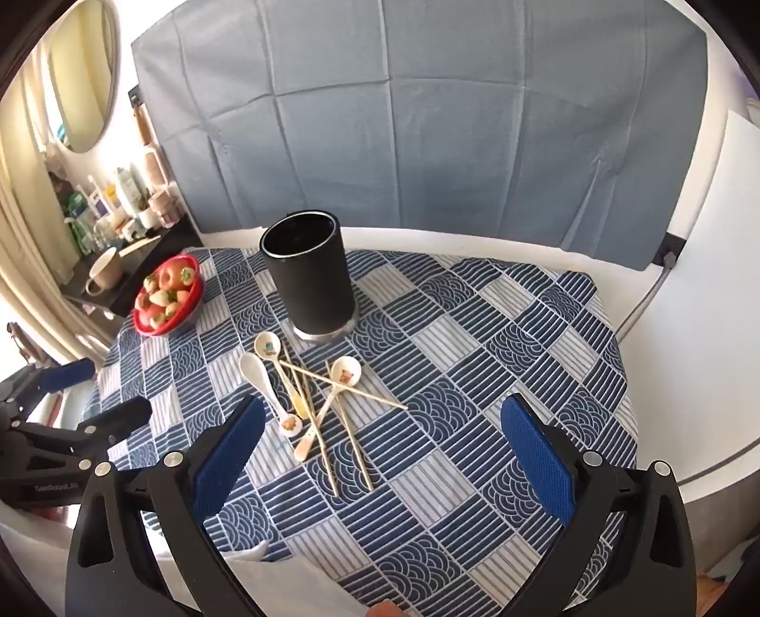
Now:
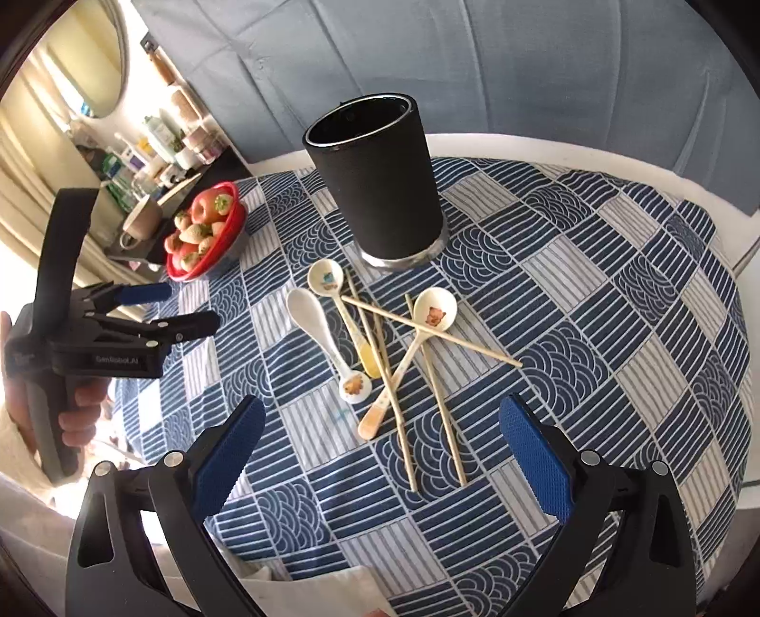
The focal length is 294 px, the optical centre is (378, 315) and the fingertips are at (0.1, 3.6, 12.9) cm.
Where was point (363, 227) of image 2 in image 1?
[297, 312]
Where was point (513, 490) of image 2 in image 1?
[408, 493]
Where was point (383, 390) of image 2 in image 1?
[310, 427]
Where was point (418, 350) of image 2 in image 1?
[334, 399]
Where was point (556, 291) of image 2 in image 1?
[436, 356]
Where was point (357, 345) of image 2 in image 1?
[291, 396]
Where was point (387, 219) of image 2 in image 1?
[314, 307]
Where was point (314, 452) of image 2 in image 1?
[262, 473]
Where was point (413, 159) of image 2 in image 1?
[332, 267]
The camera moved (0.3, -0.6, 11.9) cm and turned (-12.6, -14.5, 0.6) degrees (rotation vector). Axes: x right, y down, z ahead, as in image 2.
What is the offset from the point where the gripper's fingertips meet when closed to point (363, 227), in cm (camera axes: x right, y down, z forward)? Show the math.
In image 1: (297, 312)
Lens distortion: too large to triangulate
Depth by eye ~ 28.1 cm
Right of the camera ~ -1.5 cm
Down from the camera ~ -8.7 cm
From the fingertips = (right, down, depth) - fingertips = (-1.5, -8.7, 28.1) - (0.1, 3.6, 12.9) = (-1.6, -12.3, 15.2) cm
Would the fingertips close on that exact spot? no
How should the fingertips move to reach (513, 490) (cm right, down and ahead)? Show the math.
In image 1: (408, 493)
Lens distortion: too large to triangulate
Depth by eye ~ 18.9 cm
Right of the camera ~ 10.9 cm
Down from the camera ~ 14.2 cm
From the fingertips = (right, down, depth) - fingertips = (10.9, 14.2, 18.9) - (0.1, 3.6, 12.9) = (10.8, 10.6, 6.0) cm
Would the fingertips close on that exact spot? no
